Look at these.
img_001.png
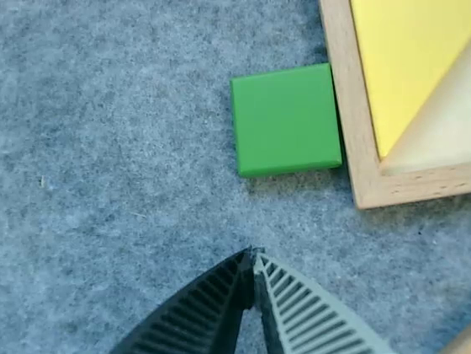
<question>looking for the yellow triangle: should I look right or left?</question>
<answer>right</answer>
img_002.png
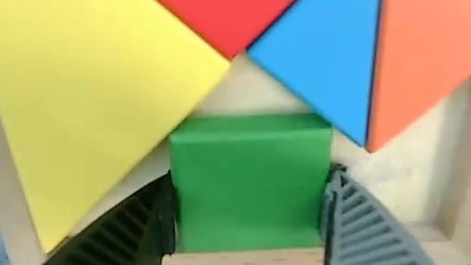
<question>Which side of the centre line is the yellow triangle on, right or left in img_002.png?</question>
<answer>left</answer>
